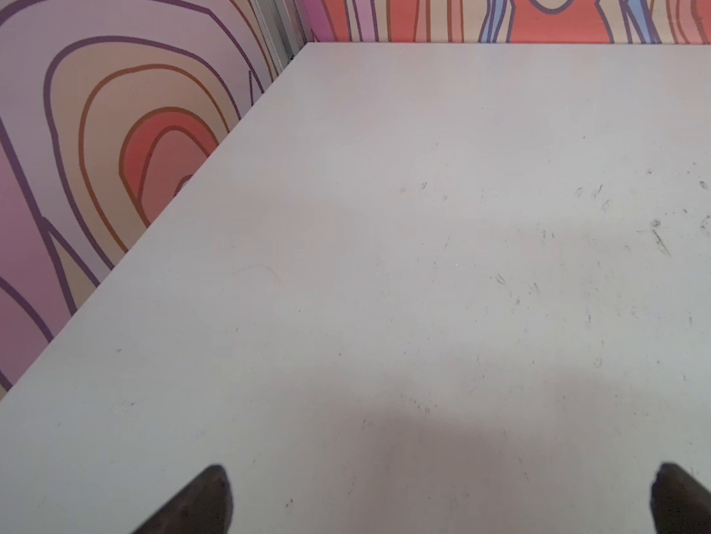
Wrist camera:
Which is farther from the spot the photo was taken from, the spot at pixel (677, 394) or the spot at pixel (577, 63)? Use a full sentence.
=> Of the spot at pixel (677, 394) and the spot at pixel (577, 63), the camera is farther from the spot at pixel (577, 63).
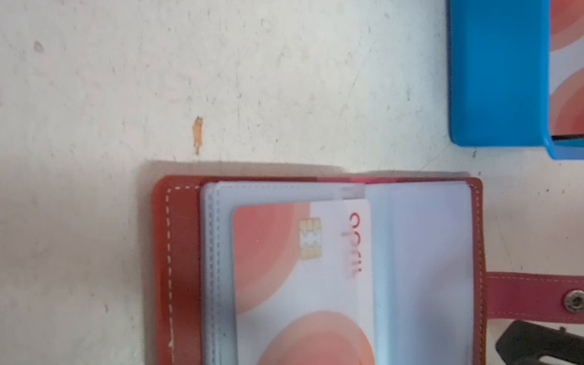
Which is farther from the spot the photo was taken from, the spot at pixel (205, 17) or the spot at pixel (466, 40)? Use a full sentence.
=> Of the spot at pixel (205, 17) and the spot at pixel (466, 40), the camera is farther from the spot at pixel (466, 40).
